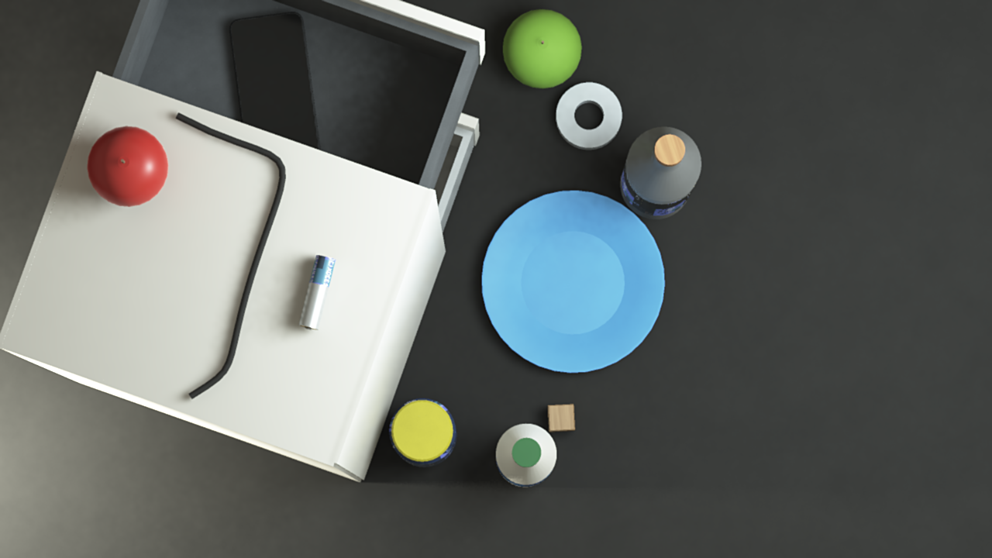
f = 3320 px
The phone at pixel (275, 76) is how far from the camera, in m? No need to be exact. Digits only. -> 3.1
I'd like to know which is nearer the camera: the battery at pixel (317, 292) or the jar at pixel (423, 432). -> battery
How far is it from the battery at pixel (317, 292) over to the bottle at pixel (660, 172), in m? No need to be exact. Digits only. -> 0.5
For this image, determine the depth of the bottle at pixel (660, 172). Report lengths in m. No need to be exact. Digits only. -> 3.3
